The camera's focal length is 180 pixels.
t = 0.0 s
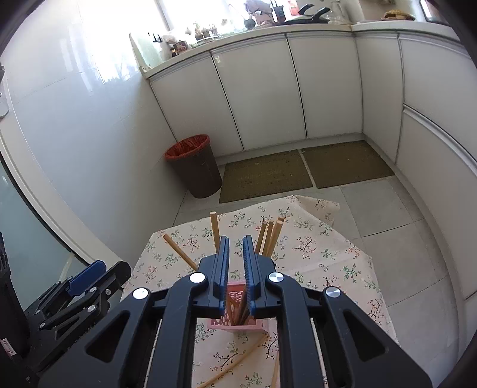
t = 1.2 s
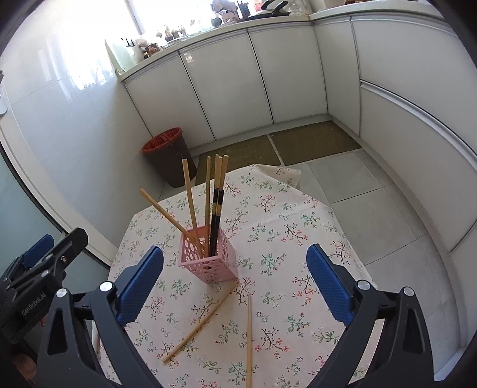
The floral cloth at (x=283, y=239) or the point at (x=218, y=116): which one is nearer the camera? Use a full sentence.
In the comparison between the floral cloth at (x=283, y=239) and the point at (x=218, y=116), the closer to the camera is the floral cloth at (x=283, y=239).
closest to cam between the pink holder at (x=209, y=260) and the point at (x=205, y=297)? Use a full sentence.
Weighing the pink holder at (x=209, y=260) against the point at (x=205, y=297) for camera distance, the nearer is the pink holder at (x=209, y=260).
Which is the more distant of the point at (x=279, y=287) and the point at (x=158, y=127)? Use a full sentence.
Of the point at (x=279, y=287) and the point at (x=158, y=127), the more distant from the viewpoint is the point at (x=158, y=127).
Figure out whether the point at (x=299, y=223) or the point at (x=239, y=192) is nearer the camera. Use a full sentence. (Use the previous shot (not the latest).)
Between the point at (x=239, y=192) and the point at (x=299, y=223), the one that comes first in depth is the point at (x=299, y=223).
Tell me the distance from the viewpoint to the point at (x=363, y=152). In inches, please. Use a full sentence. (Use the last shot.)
The image puts the point at (x=363, y=152) at a depth of 32.0 inches.
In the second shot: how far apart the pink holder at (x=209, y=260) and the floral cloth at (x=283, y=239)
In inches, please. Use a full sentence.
From the pink holder at (x=209, y=260) to the floral cloth at (x=283, y=239) it is 6.6 inches.
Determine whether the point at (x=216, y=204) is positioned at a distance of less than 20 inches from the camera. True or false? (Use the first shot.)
False.
